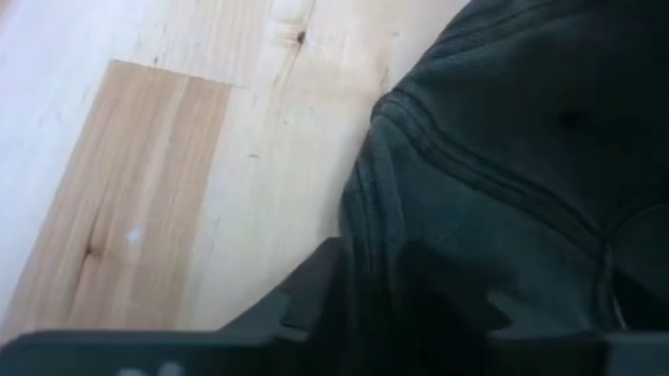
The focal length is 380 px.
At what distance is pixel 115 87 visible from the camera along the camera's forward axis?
0.106 metres

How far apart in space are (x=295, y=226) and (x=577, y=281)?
79mm

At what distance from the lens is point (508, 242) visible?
10.3cm

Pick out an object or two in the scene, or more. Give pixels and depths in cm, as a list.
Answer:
- cloth [410,290]: 9.1 cm

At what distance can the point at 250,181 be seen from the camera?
0.348 feet

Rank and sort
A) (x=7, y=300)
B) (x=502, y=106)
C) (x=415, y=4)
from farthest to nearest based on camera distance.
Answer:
(x=415, y=4) > (x=502, y=106) > (x=7, y=300)

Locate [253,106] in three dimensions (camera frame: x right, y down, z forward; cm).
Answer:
(-2.4, -2.4, 11.3)

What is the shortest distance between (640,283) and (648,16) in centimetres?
7.1

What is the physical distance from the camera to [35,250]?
3.54 inches

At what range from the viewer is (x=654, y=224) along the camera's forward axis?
0.107 metres

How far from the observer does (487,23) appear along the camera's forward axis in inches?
4.10

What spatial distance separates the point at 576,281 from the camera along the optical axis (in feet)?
0.340

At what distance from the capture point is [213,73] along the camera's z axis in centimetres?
11.4

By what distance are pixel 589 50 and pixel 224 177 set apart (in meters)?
0.105

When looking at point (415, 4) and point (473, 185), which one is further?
point (415, 4)

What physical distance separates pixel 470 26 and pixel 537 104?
2.9 centimetres

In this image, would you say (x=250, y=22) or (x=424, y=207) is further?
(x=250, y=22)

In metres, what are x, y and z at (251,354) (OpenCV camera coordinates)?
(-0.008, 0.016, 0.036)
